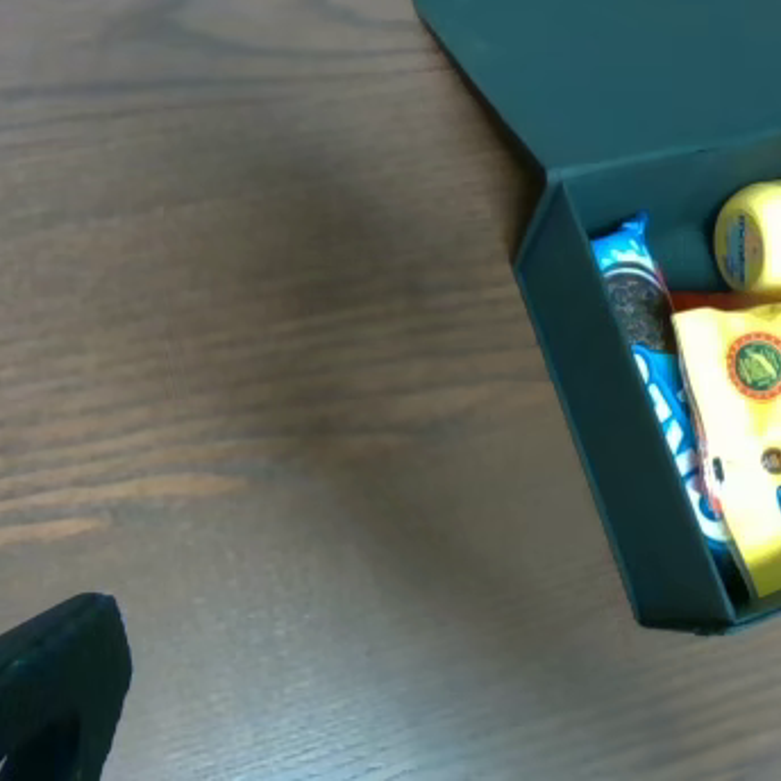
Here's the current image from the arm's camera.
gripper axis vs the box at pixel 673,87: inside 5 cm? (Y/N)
N
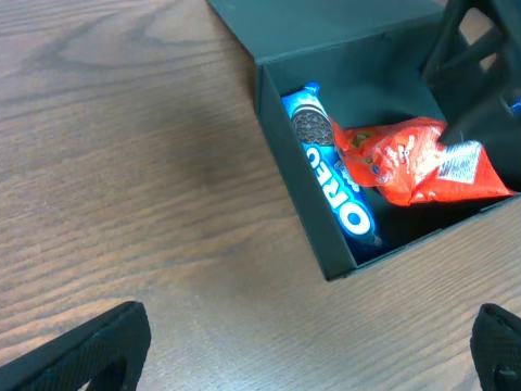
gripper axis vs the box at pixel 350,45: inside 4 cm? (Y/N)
N
